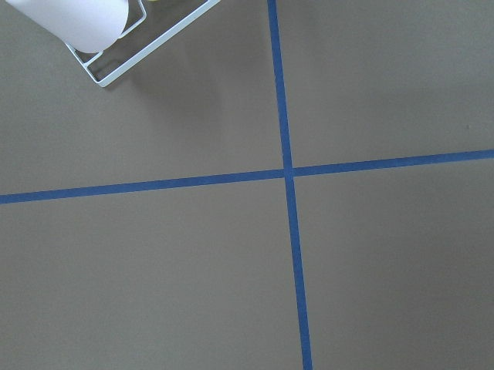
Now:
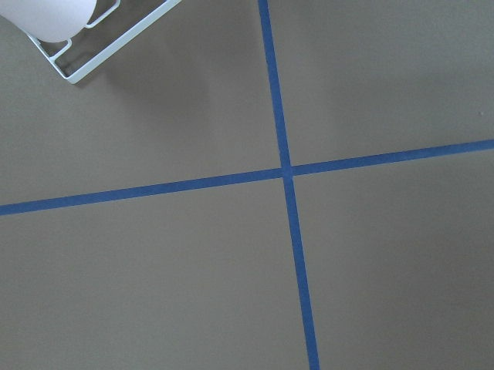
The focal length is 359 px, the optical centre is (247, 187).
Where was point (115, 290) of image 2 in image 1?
[133, 271]
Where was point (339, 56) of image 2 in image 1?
[340, 70]
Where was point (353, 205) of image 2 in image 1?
[347, 205]
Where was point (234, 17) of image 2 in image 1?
[247, 32]
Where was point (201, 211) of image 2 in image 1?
[210, 204]
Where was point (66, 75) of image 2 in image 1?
[97, 80]
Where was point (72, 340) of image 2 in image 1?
[93, 312]
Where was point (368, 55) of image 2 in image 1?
[367, 69]
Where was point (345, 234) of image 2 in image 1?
[338, 231]
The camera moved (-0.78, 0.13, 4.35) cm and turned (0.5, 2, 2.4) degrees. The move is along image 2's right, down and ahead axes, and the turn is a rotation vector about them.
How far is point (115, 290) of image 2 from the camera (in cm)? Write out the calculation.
In image 1: (133, 271)
Lens distortion: small
Corrected for the turn = (133, 271) rotated by (-0.5, -2, -2.4) degrees = (123, 280)
Parallax in y = 280 - 290 = -10 px
Pixels from centre = 280 - 187 = 93 px
Depth = (focal length · move down - pixels from centre · move ahead) / parallax = (359 · 0.13 - 93 · 4.35) / (-10) = (46.67 - 404.55) / (-10) = -357.88 / (-10) = 35.8 cm
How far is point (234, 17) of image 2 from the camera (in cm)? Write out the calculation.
In image 1: (247, 32)
Lens distortion: small
Corrected for the turn = (247, 32) rotated by (-0.5, -2, -2.4) degrees = (228, 36)
Parallax in y = 36 - 17 = 19 px
Pixels from centre = 36 - 187 = -151 px
Depth = (focal length · move down - pixels from centre · move ahead) / parallax = (359 · 0.13 - (-151) · 4.35) / 19 = (46.67 - (-656.85)) / 19 = 703.52 / 19 = 37.0 cm
